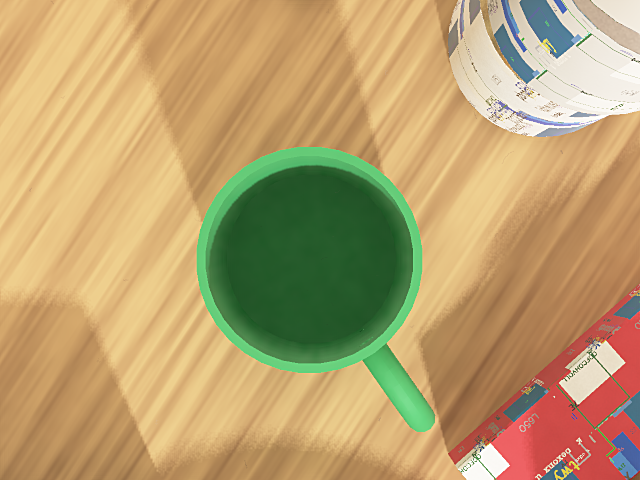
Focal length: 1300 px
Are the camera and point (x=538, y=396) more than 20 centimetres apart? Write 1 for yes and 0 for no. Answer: 1
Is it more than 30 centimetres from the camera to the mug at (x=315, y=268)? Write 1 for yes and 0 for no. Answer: 1
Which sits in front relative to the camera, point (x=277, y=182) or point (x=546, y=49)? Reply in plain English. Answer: Between point (x=277, y=182) and point (x=546, y=49), the lens is nearest to point (x=546, y=49).
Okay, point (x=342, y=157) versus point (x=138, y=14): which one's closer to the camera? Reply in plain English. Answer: Of point (x=342, y=157) and point (x=138, y=14), the lower depth value goes to point (x=342, y=157).
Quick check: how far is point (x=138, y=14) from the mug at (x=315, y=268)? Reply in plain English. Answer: A string stretched from point (x=138, y=14) to the mug at (x=315, y=268) would measure 12.3 centimetres.
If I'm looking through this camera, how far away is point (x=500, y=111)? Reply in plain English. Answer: The range from the camera to point (x=500, y=111) is 48.0 centimetres.
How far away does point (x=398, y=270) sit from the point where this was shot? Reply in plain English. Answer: The camera depth at point (x=398, y=270) is 49.1 centimetres.
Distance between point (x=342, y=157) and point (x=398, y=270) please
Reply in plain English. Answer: Going straight from point (x=342, y=157) to point (x=398, y=270) covers 8.6 centimetres.
